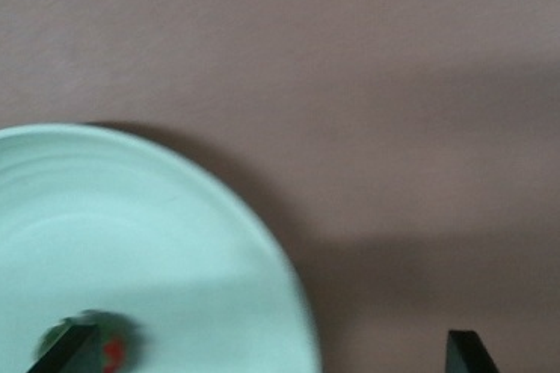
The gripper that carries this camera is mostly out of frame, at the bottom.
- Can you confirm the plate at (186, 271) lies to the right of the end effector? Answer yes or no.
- no
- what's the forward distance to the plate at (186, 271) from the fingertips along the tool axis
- The plate at (186, 271) is 3.1 in ahead.
